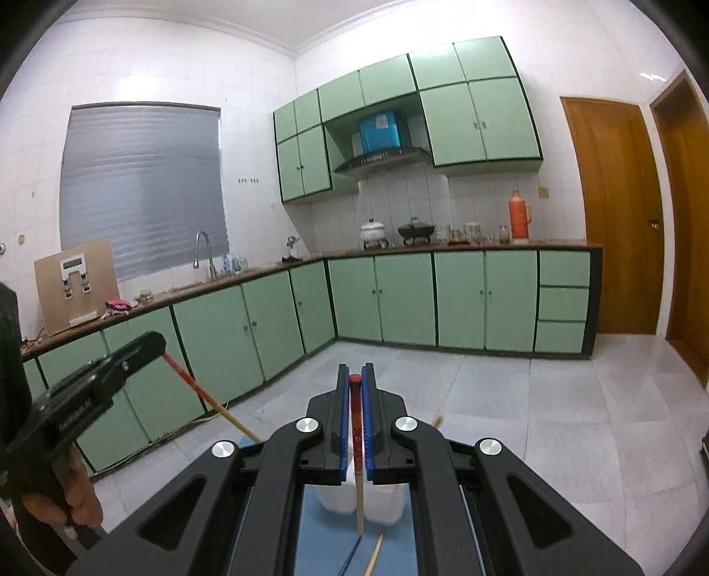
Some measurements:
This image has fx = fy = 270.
How far does the camera sit from the holder near x=381, y=505? 1.0 feet
